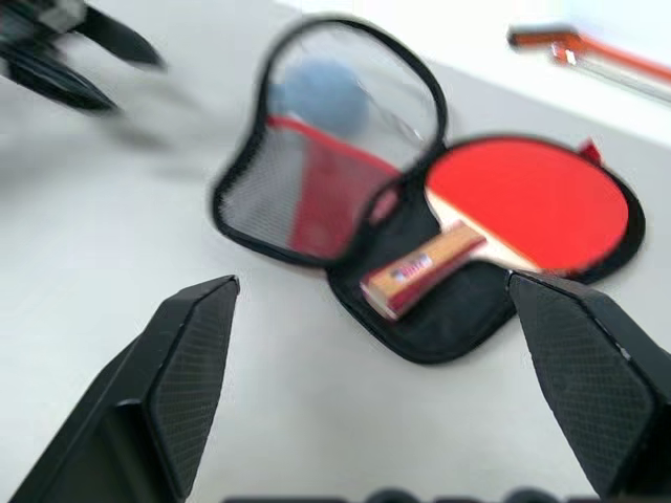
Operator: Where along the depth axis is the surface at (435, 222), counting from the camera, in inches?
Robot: Roughly 11 inches.
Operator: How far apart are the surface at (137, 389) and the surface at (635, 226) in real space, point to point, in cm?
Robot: I get 32 centimeters.
